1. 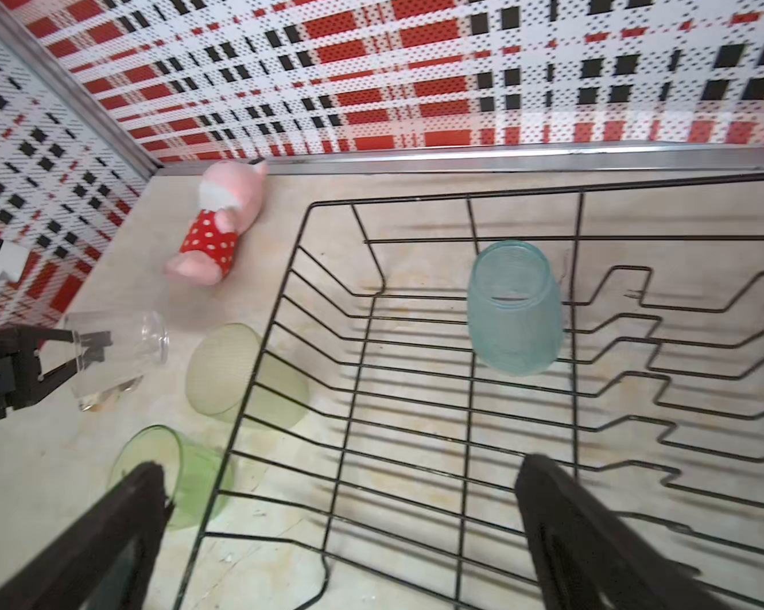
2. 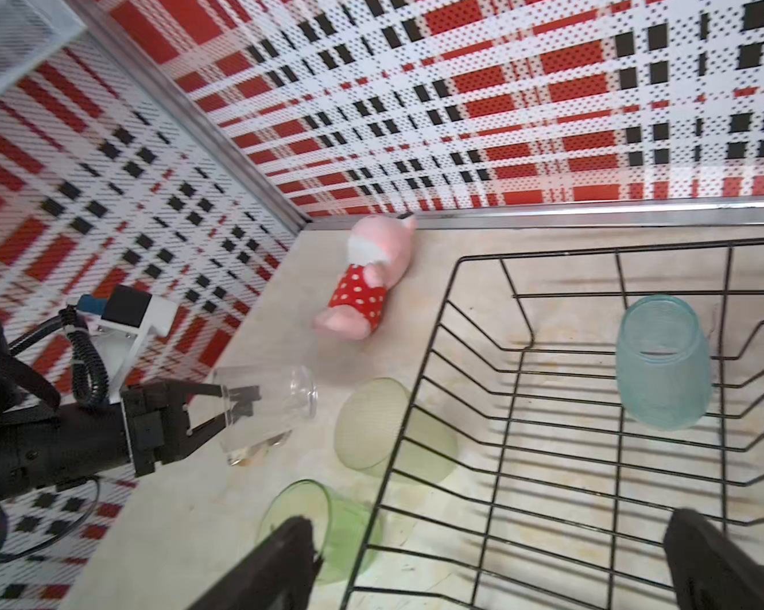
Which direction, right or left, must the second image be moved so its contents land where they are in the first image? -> left
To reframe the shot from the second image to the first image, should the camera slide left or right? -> right
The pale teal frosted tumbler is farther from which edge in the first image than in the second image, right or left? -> right
